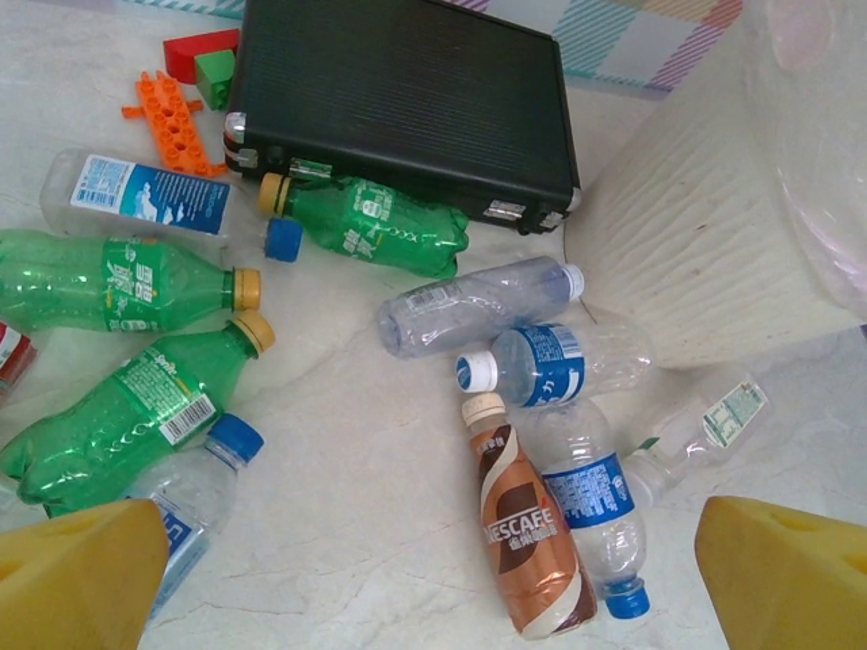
Should the orange toy be moved right or left so that it lands in the horizontal middle of the photo? Answer: right
The orange toy is the goal: which vertical direction on screen gets the brown-labelled bottle there? Answer: up
From the camera's view, compared with the orange toy, is the brown-labelled bottle right or left? Answer: right
